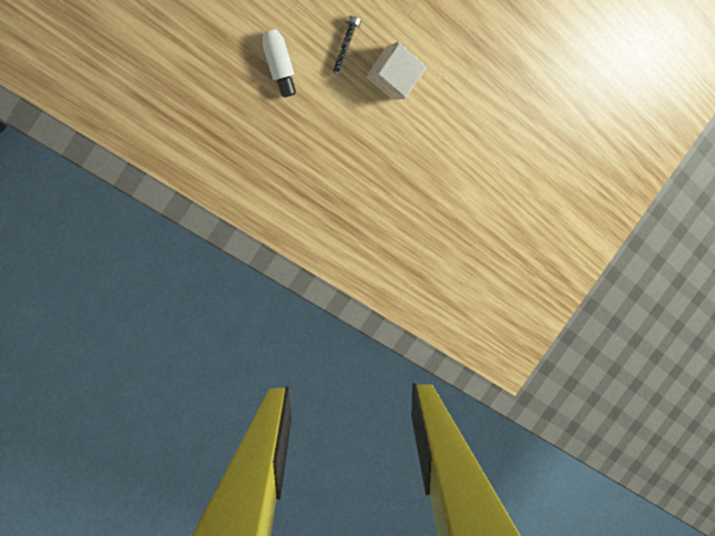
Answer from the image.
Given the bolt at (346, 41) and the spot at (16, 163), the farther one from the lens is the spot at (16, 163).
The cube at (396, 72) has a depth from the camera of 399 mm.
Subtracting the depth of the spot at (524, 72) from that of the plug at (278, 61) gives -71 mm.
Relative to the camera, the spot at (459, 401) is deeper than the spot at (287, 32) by 1204 mm.
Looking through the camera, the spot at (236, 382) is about 1391 mm away.
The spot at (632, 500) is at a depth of 1927 mm.
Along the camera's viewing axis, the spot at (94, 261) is 1221 mm out.
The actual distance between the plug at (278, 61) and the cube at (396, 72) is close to 86 mm.
